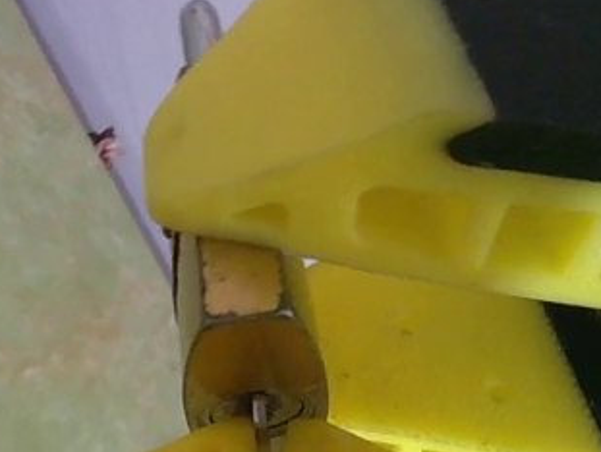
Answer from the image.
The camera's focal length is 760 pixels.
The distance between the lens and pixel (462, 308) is 0.13 m.
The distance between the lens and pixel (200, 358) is 0.08 m.
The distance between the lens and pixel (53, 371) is 0.38 m.
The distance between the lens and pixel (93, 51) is 0.62 m.
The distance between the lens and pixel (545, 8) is 0.07 m.
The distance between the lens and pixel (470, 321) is 0.13 m.
